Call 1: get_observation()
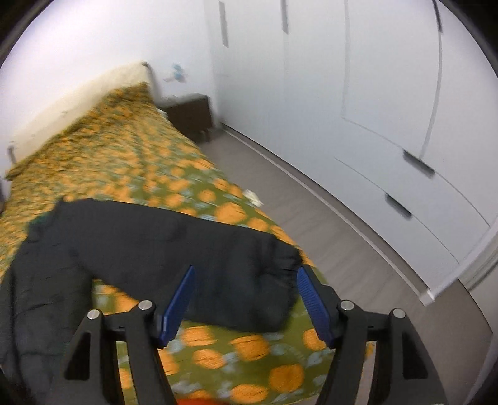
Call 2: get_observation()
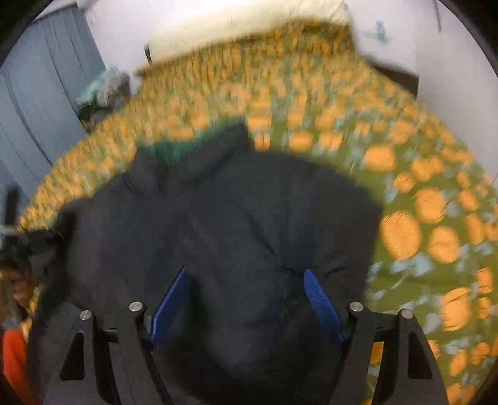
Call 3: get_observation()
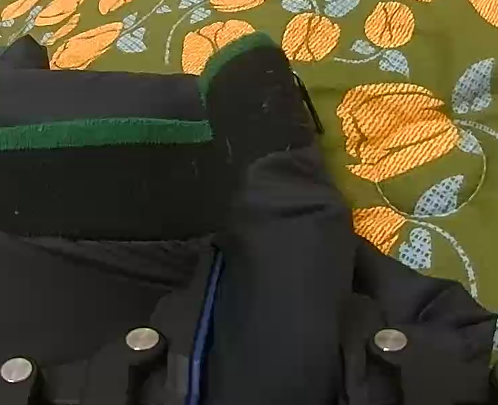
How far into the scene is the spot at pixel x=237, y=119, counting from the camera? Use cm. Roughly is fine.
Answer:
12 cm
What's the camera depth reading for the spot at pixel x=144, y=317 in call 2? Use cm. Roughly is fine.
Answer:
7 cm
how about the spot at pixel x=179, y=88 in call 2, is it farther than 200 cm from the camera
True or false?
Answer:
False
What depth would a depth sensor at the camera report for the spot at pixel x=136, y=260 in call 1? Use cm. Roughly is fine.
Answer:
27 cm
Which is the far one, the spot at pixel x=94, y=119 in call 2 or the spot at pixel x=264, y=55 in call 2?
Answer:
The spot at pixel x=94, y=119 in call 2
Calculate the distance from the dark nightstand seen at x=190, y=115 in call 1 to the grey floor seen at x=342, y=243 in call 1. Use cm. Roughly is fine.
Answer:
143 cm
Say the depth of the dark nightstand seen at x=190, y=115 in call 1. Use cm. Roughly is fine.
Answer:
138 cm
